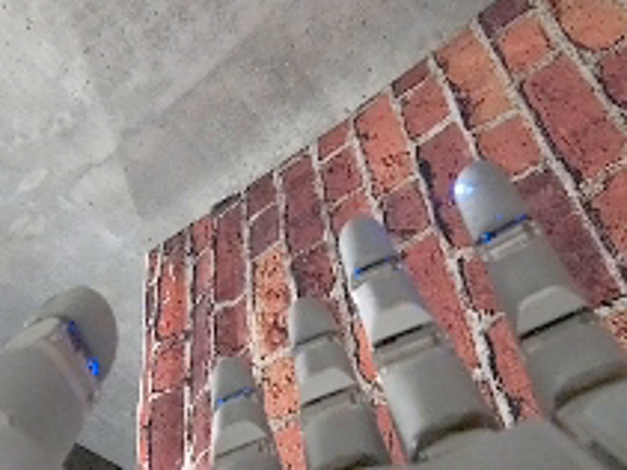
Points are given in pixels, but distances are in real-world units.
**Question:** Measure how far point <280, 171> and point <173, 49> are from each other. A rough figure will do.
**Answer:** about 24 cm

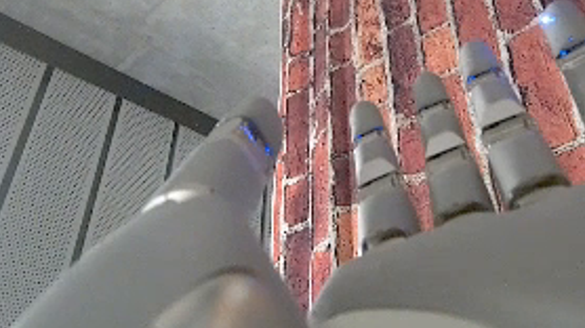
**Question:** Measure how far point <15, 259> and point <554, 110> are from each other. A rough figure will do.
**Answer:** about 124 cm

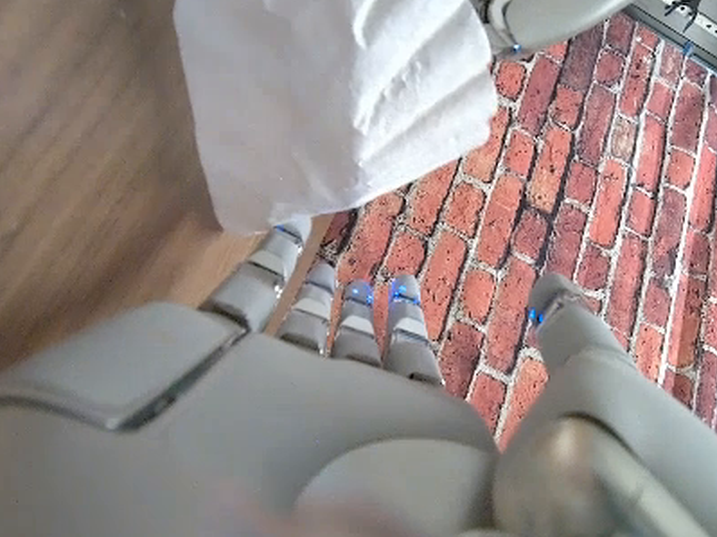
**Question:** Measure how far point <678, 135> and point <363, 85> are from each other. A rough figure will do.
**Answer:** about 100 cm

